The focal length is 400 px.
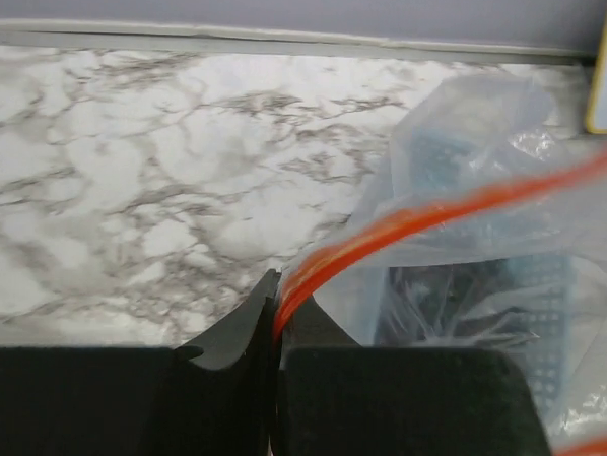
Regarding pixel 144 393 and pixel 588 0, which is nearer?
pixel 144 393

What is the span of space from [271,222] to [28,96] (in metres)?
0.320

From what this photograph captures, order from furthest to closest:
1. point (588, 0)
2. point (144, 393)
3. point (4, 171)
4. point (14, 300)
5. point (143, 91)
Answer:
point (588, 0)
point (143, 91)
point (4, 171)
point (14, 300)
point (144, 393)

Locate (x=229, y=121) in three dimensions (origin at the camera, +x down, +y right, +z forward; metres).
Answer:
(-0.133, -0.092, 0.497)

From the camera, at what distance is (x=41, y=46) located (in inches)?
19.05

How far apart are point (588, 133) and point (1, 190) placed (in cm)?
78.8

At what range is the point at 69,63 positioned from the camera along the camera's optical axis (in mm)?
481

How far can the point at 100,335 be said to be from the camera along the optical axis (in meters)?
0.405

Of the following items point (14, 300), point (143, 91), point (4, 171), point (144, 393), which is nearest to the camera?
point (144, 393)

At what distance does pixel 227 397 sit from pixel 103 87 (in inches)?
20.79

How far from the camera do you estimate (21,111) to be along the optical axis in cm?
45.4

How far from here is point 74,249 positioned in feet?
1.388

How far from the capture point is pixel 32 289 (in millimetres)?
405

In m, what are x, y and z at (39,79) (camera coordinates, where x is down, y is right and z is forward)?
(-0.177, -0.315, 0.468)

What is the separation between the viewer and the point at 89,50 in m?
0.492

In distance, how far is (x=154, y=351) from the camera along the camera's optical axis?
0.033 metres

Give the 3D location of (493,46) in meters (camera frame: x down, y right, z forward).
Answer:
(-0.283, 0.297, 0.615)

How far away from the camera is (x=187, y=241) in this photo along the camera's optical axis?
44.7cm

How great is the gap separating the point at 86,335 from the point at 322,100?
0.395 m

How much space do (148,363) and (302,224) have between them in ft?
1.462

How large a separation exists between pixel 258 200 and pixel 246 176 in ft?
0.112

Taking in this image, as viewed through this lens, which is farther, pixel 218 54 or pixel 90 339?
pixel 218 54
